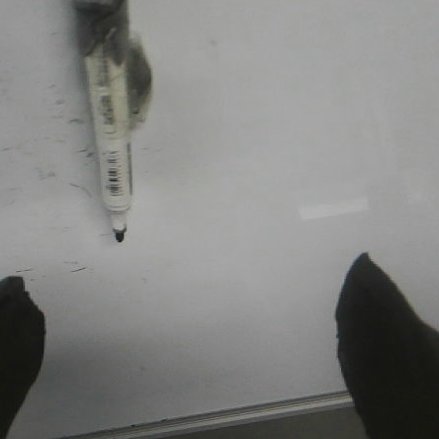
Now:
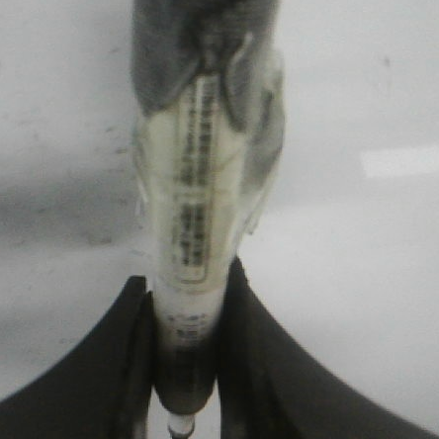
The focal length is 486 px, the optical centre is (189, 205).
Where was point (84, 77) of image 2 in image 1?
[37, 51]
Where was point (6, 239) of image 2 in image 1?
out of view
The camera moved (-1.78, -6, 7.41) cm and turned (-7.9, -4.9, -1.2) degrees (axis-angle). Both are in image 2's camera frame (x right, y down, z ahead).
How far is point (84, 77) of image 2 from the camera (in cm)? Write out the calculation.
In image 1: (37, 51)
Lens distortion: small
Corrected for the turn = (37, 51) rotated by (7.9, 4.9, 1.2) degrees = (79, -25)
Shift in y = -25 − 77 = -102 px
Pixels from centre = -25 − 205 = -230 px
Depth = (focal length × move down − pixels from centre × move ahead) / shift = (486 × (-6) − (-230) × 7.41) / (-102) = (-2916 − (-1704.3)) / (-102) = -1211.7 / (-102) = 11.9 cm
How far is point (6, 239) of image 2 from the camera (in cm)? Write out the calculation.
In image 1: out of view, so can't triangulate
Depth ≈ 15.7 cm
